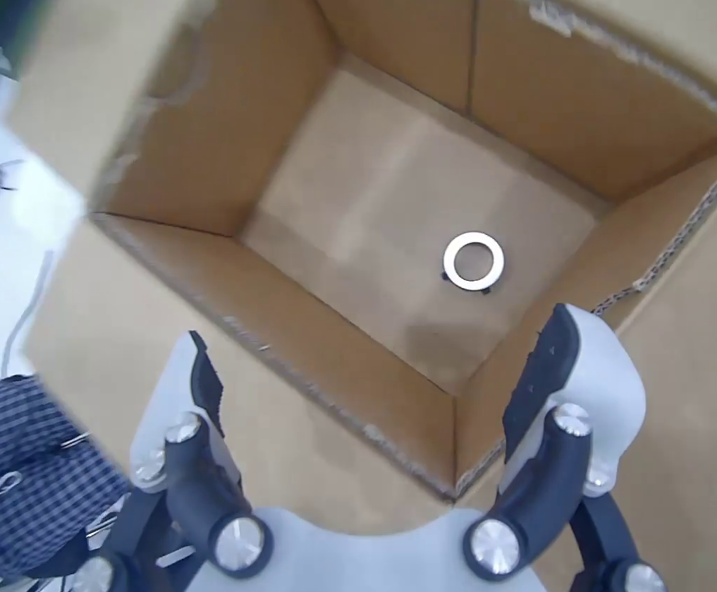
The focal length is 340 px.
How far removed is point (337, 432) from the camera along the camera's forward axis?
0.185m

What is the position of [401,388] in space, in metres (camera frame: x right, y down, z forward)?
(0.033, 0.073, 0.265)

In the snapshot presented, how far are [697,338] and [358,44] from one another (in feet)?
1.095

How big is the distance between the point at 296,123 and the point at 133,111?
16.2 cm

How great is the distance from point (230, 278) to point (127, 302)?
7.0 centimetres

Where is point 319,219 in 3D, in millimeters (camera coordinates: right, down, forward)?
(-41, -78, 349)

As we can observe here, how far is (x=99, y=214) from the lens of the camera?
239 millimetres

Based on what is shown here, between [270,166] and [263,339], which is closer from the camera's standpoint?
[263,339]

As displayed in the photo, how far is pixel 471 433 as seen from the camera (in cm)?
21.3

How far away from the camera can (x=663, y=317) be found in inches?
5.14

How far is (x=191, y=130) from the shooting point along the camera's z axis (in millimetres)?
263

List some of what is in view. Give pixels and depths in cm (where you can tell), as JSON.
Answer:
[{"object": "bare box floor", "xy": [395, 164], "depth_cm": 32.3}, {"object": "ring", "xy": [473, 260]}]

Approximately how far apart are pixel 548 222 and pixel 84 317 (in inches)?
14.37

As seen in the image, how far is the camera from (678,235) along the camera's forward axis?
13.4 cm

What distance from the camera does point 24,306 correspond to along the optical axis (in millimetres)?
1271

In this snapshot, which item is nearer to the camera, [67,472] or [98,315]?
[98,315]

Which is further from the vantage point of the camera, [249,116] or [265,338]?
[249,116]

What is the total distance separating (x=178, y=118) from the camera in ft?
0.817
